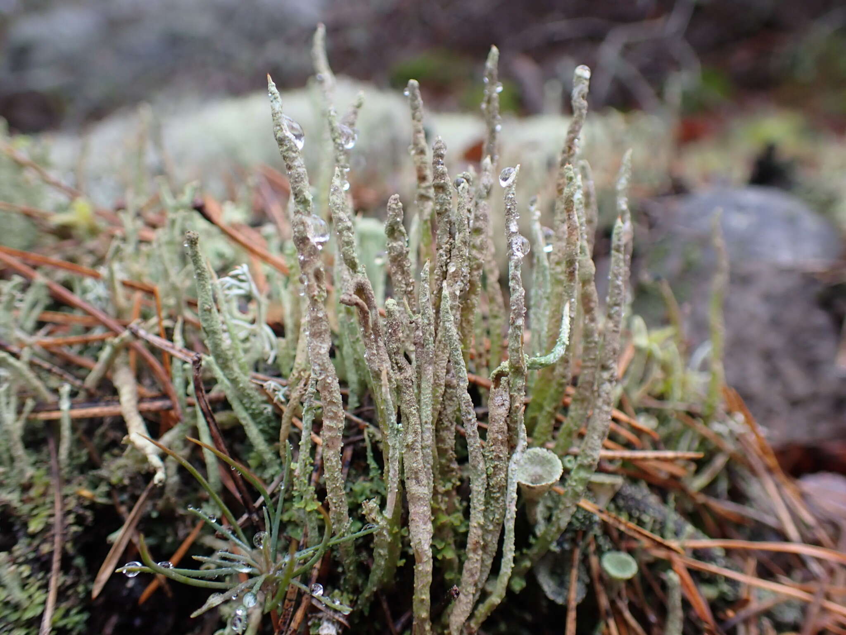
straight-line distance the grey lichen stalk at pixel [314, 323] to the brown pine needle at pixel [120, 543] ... 4.2 cm
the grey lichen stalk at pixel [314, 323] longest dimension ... 5.0 cm
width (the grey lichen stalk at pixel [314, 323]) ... 0.2 cm
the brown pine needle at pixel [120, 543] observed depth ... 9.0 cm
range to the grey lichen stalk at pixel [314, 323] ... 7.3 cm
